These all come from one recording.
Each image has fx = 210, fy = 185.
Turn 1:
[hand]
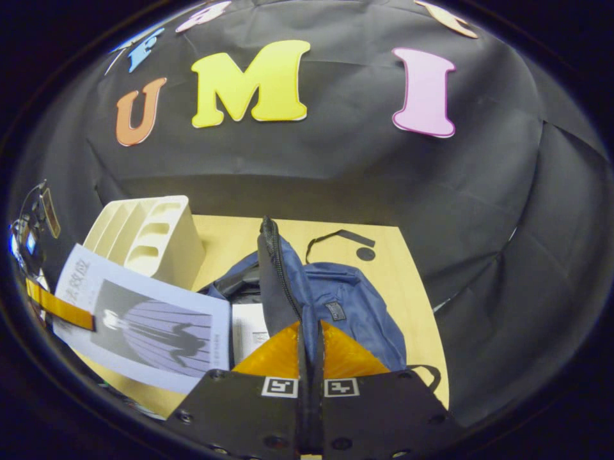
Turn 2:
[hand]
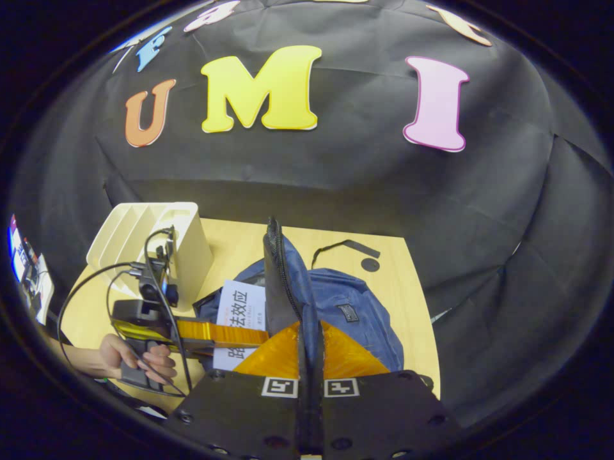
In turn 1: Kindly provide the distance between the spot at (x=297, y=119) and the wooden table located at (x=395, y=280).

Roughly 22.1 in

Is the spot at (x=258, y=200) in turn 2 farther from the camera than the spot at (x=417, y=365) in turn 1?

Yep

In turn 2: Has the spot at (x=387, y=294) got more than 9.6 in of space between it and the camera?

Yep

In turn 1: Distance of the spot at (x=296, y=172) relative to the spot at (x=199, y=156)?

Roughly 13.0 in

